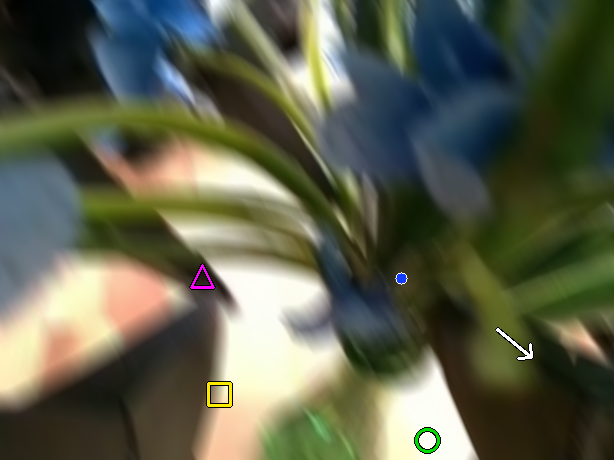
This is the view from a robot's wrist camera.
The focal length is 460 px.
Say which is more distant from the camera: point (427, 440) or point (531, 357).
point (427, 440)
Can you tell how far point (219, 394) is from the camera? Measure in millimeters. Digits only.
271
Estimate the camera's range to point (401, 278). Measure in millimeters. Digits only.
111
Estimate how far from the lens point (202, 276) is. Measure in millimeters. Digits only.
138
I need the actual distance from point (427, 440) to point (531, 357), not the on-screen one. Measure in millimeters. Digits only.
237
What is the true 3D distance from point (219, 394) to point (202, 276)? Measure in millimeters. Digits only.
158
